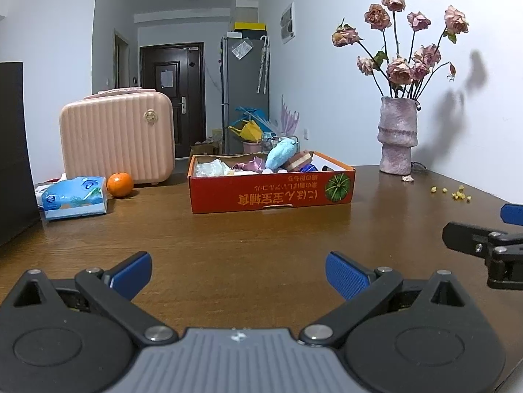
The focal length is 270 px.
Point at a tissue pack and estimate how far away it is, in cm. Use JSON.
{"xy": [83, 194], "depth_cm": 46.8}
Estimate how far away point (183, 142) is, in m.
4.911
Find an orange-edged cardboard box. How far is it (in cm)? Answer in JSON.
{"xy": [319, 188], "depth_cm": 51.0}
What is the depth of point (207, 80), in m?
4.641
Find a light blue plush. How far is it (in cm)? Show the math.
Position in the image: (284, 150)
Endpoints: (265, 166), (295, 140)
Size in pixels = sqrt((295 - 265)**2 + (166 - 140)**2) = 40 px
Actual size ~ 8.8 cm
Distance = focal length * actual size / size in pixels = 270 * 8.8 / 40 = 59.4 cm
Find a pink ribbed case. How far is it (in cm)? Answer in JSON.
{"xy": [118, 130], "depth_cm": 61.4}
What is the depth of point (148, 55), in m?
4.326
